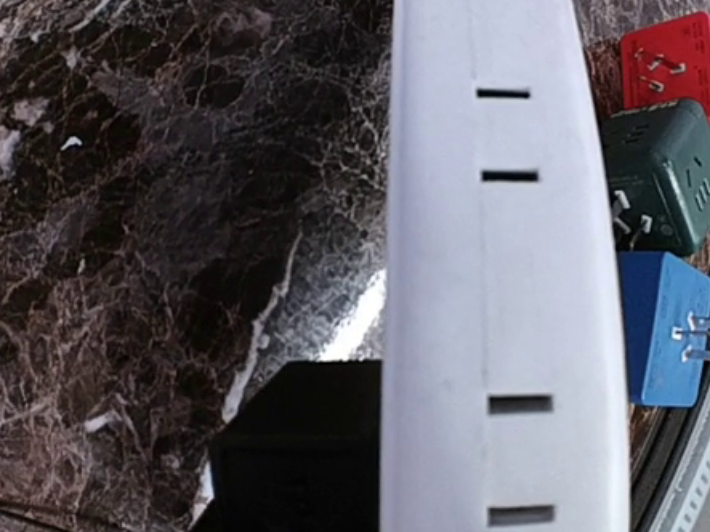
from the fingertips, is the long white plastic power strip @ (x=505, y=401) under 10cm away yes
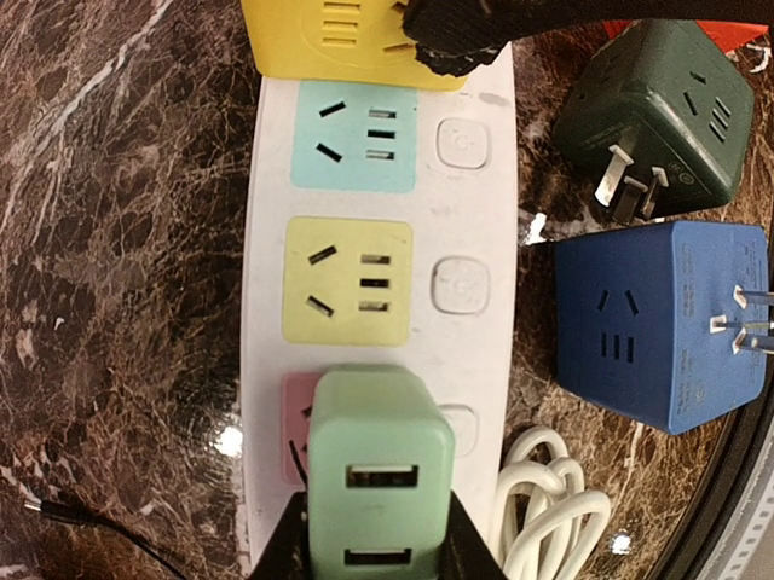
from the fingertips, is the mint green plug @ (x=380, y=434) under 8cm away yes
